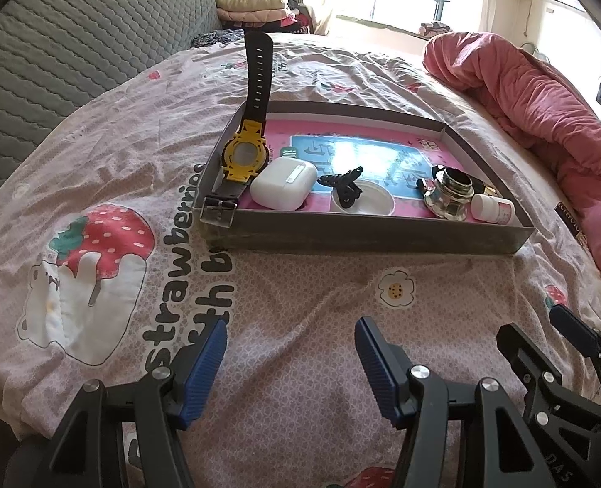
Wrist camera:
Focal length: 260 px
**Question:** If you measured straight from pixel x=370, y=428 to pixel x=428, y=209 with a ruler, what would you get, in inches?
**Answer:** ~7.5 inches

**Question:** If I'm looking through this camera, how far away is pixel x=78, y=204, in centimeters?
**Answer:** ~19.8 centimeters

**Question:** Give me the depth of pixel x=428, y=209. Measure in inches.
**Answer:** ~8.6 inches

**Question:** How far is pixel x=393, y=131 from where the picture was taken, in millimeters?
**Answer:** ~329 millimeters

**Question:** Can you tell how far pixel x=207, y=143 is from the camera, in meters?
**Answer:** ~0.280 meters

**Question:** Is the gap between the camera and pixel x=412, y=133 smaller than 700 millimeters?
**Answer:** yes

